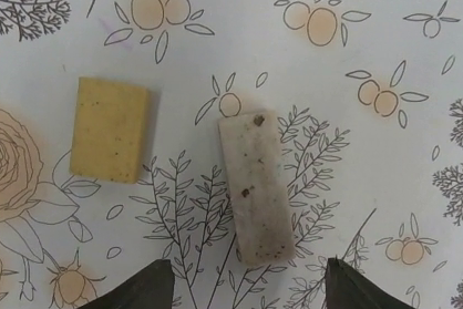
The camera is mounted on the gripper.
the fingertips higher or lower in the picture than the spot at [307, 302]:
higher
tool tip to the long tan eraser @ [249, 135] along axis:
3.4 centimetres
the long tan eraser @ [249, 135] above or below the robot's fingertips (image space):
above
